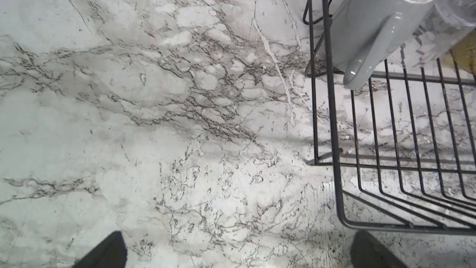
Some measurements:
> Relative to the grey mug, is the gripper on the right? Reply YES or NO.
NO
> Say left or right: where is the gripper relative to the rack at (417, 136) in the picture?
left
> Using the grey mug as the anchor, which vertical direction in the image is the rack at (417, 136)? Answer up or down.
down
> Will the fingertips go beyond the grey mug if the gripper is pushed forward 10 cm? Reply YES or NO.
NO
